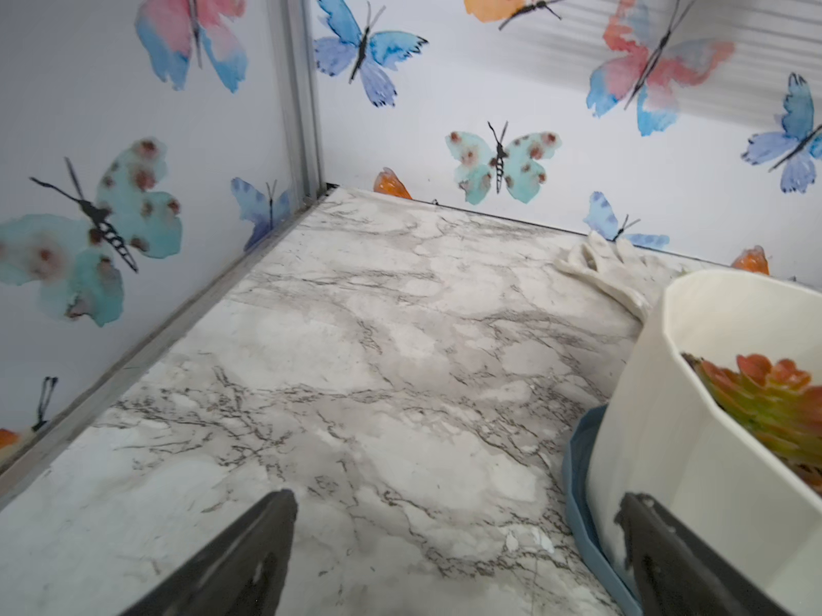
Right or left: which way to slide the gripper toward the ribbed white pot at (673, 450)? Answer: right
